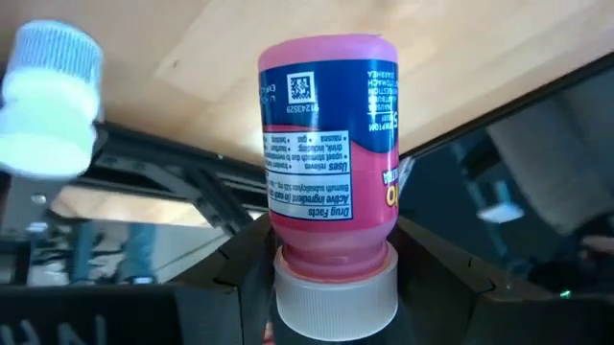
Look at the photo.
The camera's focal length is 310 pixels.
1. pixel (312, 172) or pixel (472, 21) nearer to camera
pixel (312, 172)
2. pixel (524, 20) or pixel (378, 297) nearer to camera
pixel (378, 297)
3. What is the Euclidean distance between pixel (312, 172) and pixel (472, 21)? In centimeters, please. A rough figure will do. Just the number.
21
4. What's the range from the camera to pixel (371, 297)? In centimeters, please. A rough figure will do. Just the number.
8
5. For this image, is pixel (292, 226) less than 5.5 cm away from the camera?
No.
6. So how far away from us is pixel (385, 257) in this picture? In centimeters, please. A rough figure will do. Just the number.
9
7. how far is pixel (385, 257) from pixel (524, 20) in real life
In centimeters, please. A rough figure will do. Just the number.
24
